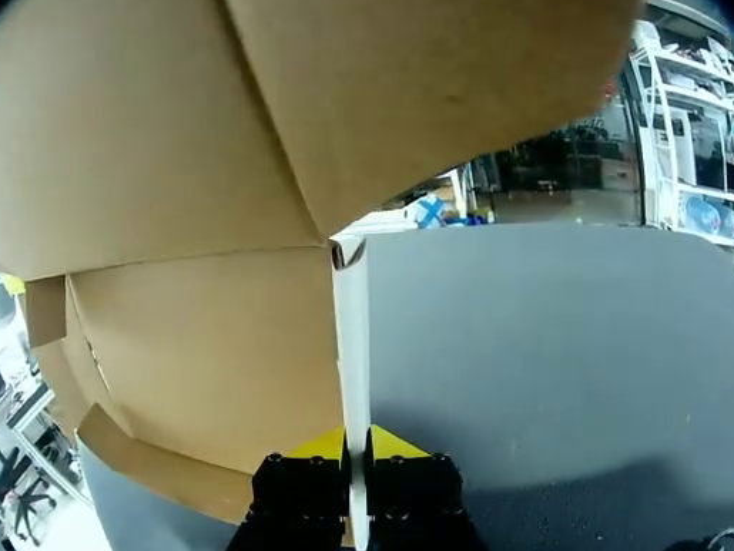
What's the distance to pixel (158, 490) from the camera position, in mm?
Roughly 118 mm.

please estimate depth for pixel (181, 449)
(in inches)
Roughly 5.6 in.

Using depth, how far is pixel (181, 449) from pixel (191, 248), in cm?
Roughly 14.5 cm.

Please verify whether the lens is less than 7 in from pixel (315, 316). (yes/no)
Yes.

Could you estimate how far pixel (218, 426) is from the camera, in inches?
Roughly 5.1 in.

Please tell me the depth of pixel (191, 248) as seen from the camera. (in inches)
Roughly 3.5 in.

